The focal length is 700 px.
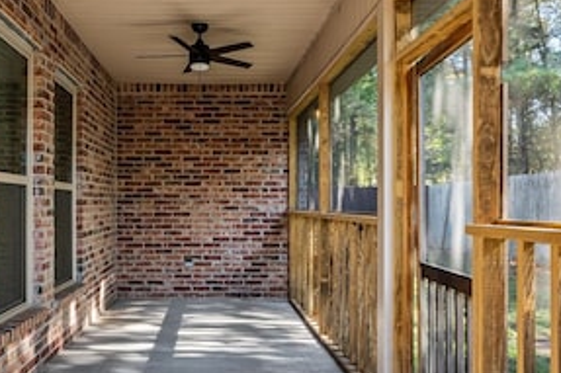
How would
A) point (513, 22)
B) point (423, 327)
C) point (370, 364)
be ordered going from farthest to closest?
1. point (370, 364)
2. point (423, 327)
3. point (513, 22)

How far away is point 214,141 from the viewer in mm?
8230

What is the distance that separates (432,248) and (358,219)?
120cm

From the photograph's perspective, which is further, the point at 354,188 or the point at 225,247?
the point at 225,247

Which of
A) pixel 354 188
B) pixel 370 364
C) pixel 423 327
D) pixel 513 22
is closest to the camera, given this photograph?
pixel 513 22

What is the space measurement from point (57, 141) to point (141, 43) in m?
1.31

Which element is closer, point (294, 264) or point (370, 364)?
point (370, 364)

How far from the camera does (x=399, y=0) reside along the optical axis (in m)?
3.54

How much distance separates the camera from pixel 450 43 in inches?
118

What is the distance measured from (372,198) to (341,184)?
1101 mm

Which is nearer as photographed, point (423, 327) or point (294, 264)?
point (423, 327)

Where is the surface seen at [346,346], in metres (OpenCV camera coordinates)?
(0.46, 1.12, 4.85)

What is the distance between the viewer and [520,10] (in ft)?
7.67

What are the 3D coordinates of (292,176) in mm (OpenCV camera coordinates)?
(124, -109, 8172)

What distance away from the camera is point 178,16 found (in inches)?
213

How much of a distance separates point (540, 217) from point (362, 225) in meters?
2.23

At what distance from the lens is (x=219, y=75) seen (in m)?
7.66

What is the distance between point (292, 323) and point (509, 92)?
4.37 metres

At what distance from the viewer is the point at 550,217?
2104mm

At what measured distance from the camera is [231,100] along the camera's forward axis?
823 centimetres

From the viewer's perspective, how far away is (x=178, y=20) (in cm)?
553

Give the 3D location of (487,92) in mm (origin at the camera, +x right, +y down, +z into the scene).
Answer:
(696, -315, 2433)

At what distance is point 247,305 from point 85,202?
2.20 metres
